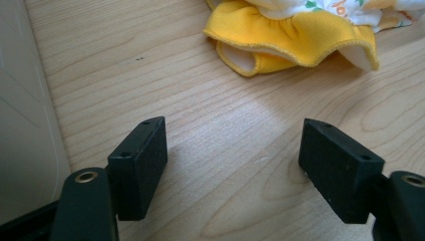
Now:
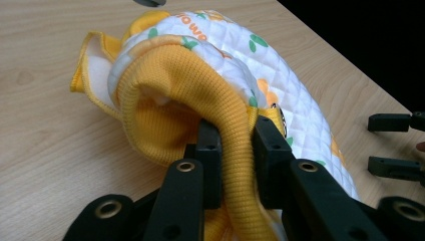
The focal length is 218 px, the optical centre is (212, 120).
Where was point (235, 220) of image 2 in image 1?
out of view
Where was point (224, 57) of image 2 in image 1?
out of view
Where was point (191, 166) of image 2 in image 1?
on the gripper
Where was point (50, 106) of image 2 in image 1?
out of view
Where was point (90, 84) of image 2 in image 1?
out of view
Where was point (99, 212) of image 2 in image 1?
on the gripper
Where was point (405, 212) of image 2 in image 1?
on the gripper
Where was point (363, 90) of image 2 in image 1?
out of view
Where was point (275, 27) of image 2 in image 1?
out of view
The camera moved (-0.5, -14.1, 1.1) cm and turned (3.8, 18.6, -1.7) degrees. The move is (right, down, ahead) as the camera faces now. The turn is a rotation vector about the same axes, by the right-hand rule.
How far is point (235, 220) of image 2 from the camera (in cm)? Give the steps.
Same point in image 1: out of view, so can't triangulate
Depth by eye ≈ 7.9 cm
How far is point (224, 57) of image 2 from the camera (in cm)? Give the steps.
Same point in image 1: out of view, so can't triangulate
Depth by eye ≈ 9.2 cm
